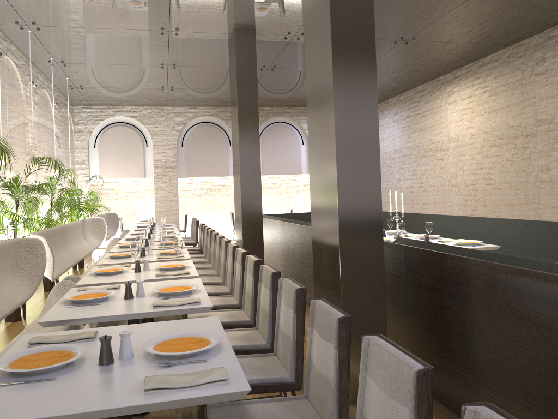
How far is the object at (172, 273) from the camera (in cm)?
398.0
